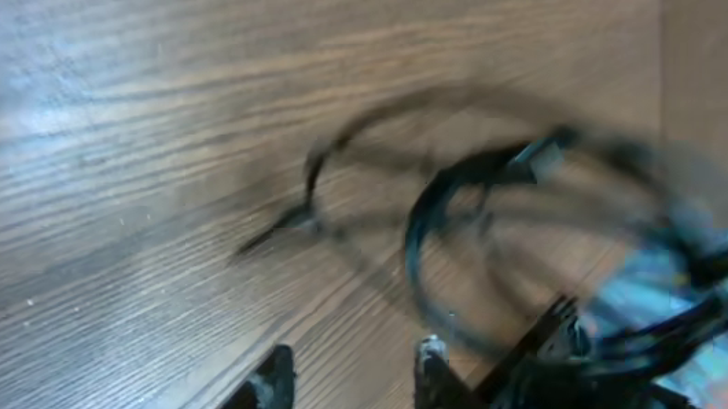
Checking the spot at (668, 24) against the spot at (566, 76), the one with less depth is the spot at (566, 76).
The range offset of the spot at (355, 106) beyond the spot at (83, 47) is eleven centimetres.
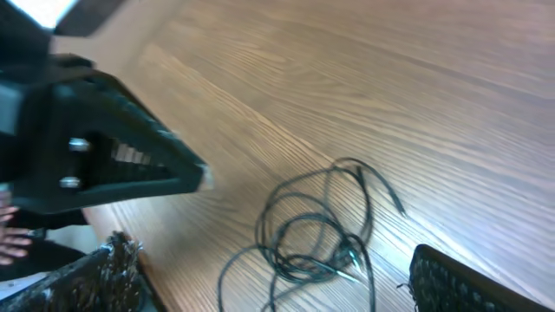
The range offset of the spot at (289, 109) beyond the spot at (312, 237) is ten centimetres.
